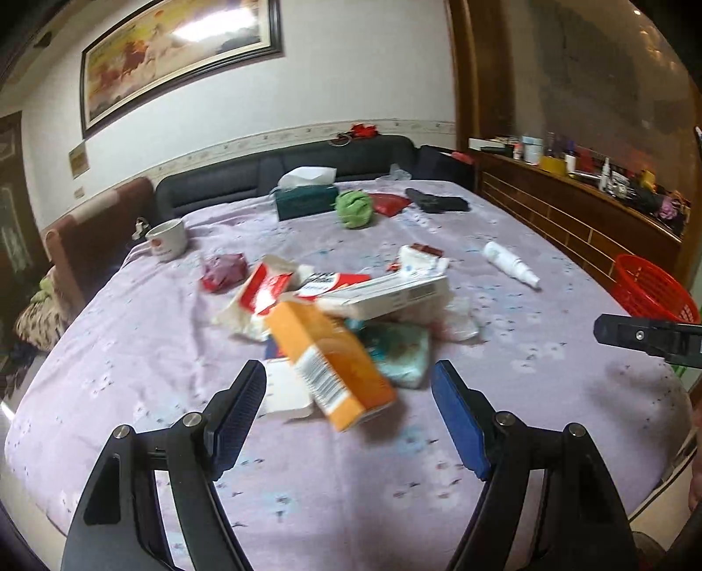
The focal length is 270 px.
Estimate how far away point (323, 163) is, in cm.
145.6
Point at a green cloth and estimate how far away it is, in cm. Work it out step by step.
Location: (354, 207)
Edges: (338, 213), (372, 204)
Size in the image = √((372 - 338)² + (213 - 204)²) = 35 px
Physical size ≈ 6.6 cm
Distance from the camera = focal length × physical size / size in the image = 270 × 6.6 / 35 = 50.9 cm
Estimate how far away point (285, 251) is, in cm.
42.6
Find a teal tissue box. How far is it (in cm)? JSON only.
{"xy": [303, 201], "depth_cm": 54.8}
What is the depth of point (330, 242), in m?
0.44
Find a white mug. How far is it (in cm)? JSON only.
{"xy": [166, 238], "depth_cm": 42.7}
